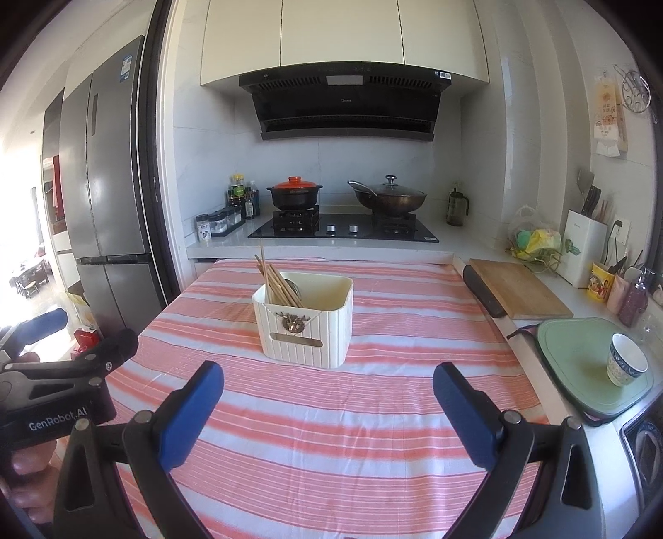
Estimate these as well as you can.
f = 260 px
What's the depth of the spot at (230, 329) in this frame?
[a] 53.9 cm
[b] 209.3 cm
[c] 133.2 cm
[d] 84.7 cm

a

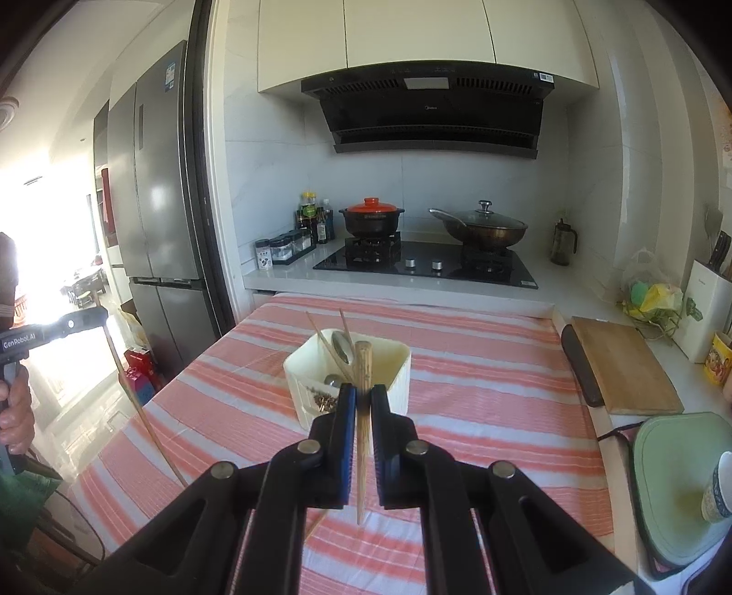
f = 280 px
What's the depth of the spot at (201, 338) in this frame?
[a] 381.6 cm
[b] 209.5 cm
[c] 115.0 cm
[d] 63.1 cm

c

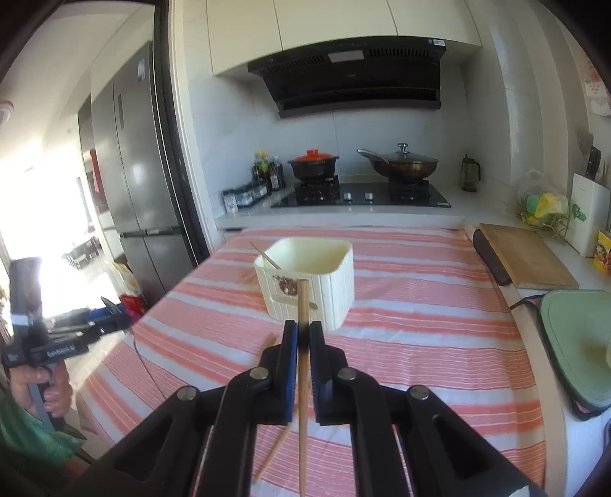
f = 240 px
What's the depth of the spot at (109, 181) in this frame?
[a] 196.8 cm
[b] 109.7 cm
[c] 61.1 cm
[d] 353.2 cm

b

